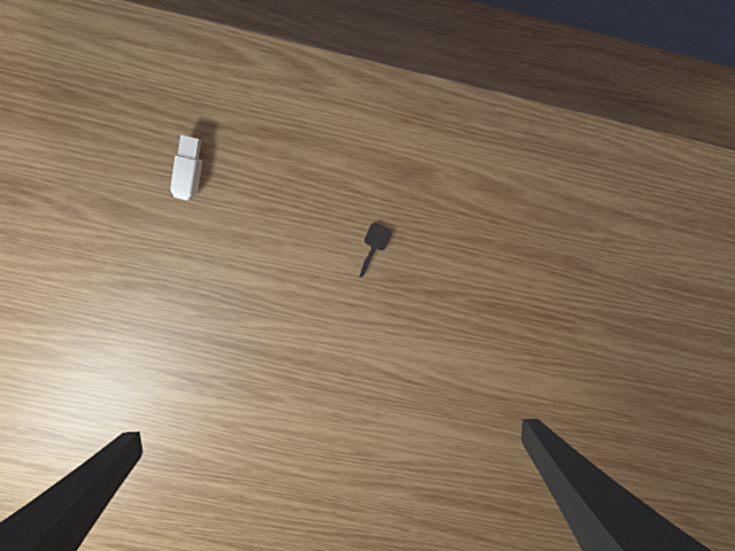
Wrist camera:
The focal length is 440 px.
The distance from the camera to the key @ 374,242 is 408 mm.
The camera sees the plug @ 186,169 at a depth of 380 mm.
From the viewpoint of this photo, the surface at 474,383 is 443 mm away.
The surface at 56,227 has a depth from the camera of 406 mm.
